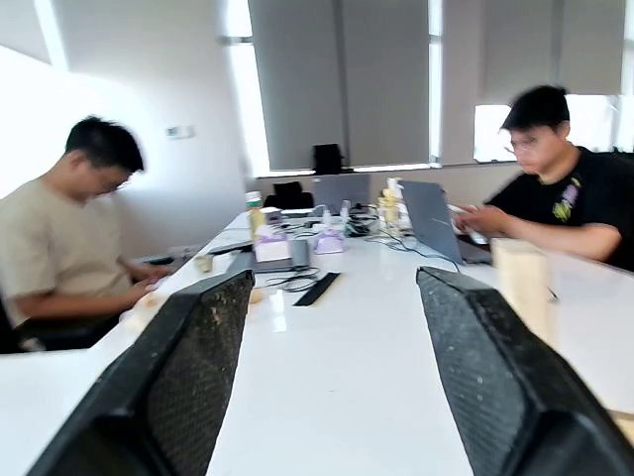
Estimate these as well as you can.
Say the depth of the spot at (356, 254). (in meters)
0.972m.

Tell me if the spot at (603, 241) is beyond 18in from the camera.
Yes.

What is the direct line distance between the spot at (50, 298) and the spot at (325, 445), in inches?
36.3in.

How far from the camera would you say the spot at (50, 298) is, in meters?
0.826m.

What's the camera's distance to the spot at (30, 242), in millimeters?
779mm.

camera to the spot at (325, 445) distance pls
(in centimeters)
31.1cm.

